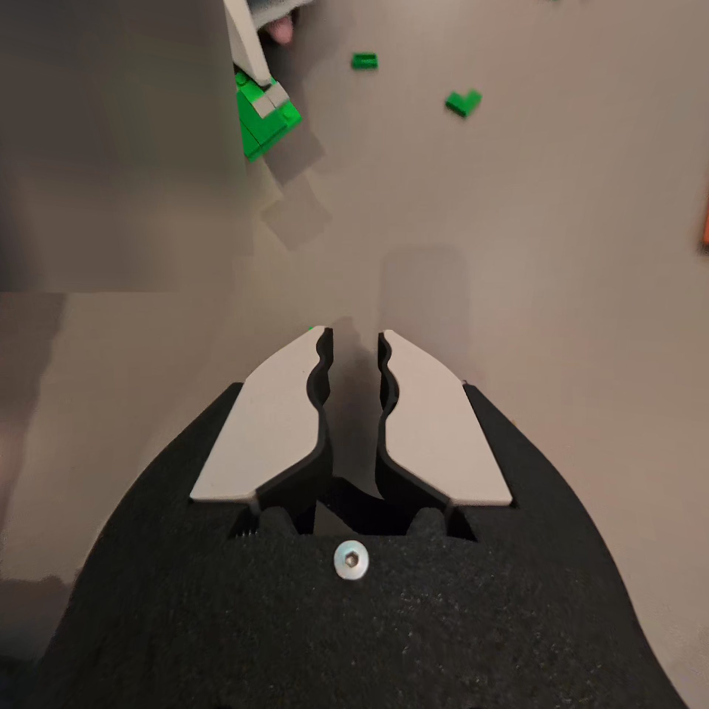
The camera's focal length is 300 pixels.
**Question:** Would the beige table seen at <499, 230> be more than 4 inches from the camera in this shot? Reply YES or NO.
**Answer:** YES

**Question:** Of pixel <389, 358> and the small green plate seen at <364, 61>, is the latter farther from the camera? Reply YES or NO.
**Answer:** YES

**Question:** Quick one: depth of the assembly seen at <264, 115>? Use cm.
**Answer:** I'd say 13.6 centimeters.

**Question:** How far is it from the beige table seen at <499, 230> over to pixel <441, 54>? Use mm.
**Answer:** Just about 123 millimeters.

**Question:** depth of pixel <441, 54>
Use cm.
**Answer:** The depth is 18.9 centimeters.

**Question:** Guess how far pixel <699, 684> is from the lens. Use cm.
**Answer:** I'd say 13.5 centimeters.

